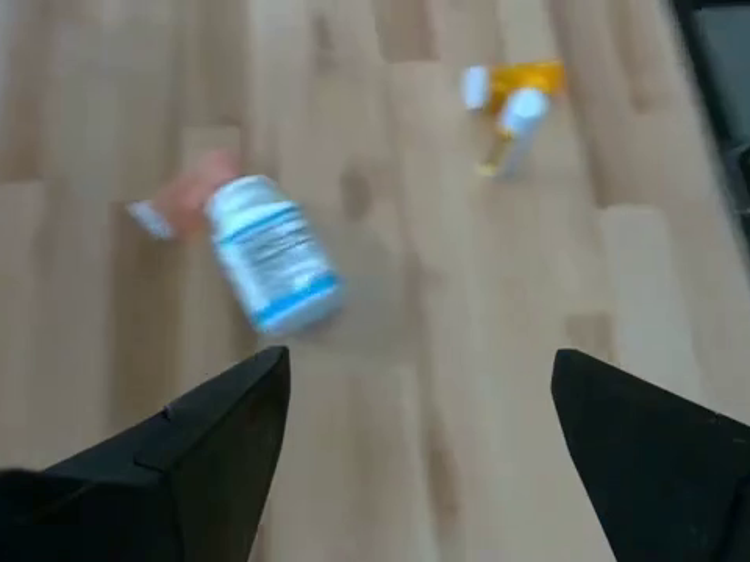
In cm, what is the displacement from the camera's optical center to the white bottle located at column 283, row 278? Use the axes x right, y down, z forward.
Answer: (-5.4, -0.3, 26.6)
